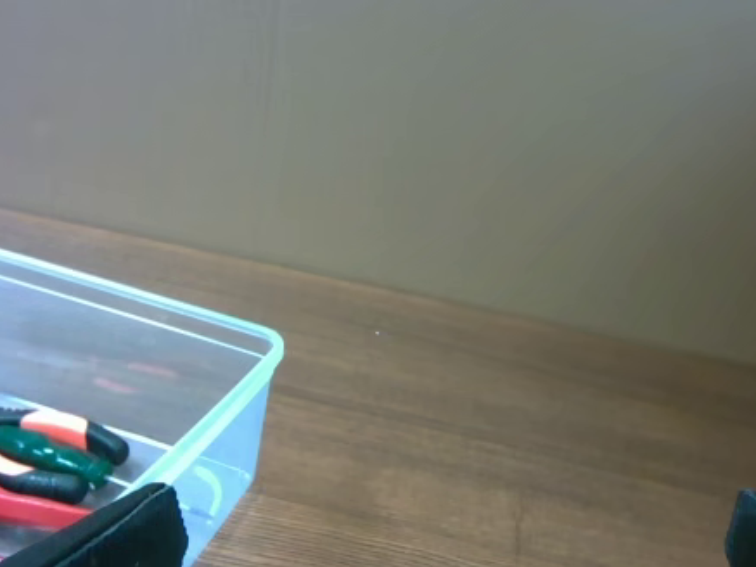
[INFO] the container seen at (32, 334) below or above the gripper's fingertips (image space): Above.
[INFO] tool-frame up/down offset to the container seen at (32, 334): 9.0 centimetres down.
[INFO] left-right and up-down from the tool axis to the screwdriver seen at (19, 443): 24.4 centimetres to the left, then 12.6 centimetres down.
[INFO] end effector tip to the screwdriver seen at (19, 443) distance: 32.8 centimetres.
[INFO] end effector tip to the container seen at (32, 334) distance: 37.3 centimetres.
